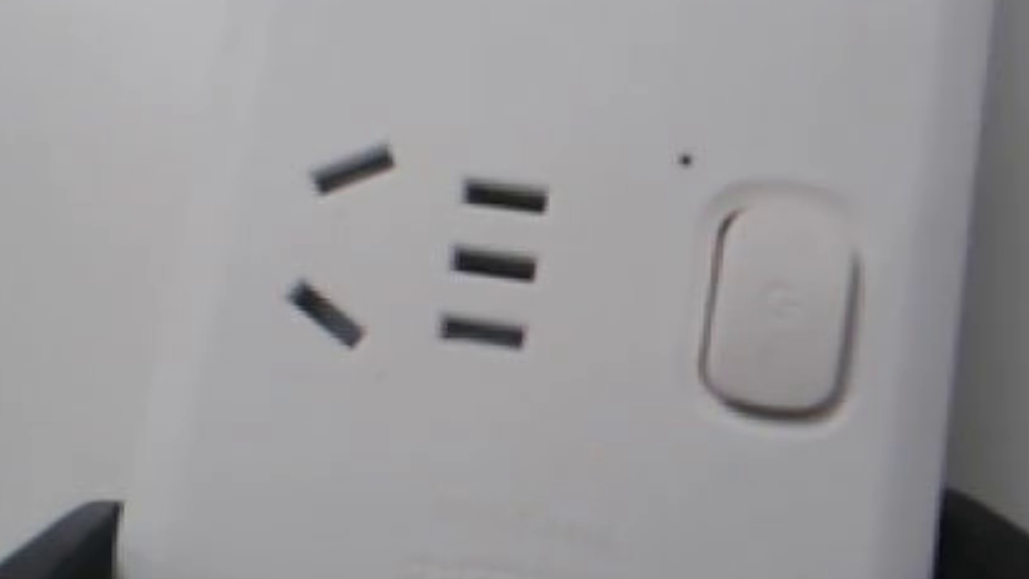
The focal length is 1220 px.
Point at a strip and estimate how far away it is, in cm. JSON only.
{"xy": [535, 515], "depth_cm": 10.2}
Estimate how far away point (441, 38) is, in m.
0.11
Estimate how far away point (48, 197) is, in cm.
14.8
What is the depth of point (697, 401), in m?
0.10
